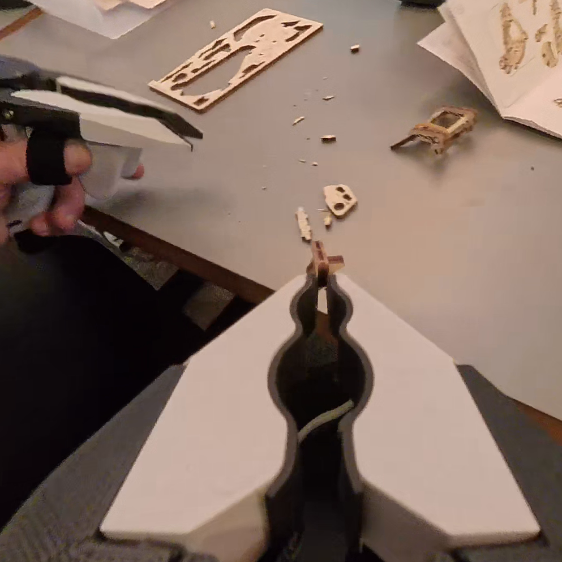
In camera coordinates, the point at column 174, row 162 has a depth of 16 in.
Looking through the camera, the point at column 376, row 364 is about 4 in away.
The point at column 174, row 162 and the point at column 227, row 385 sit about 14 in from each other.
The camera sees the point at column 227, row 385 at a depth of 3 in.
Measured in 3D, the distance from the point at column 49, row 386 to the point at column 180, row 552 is 12 in.
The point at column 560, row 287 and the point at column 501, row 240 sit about 2 in from each other.
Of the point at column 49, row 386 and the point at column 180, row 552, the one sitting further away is the point at column 49, row 386.
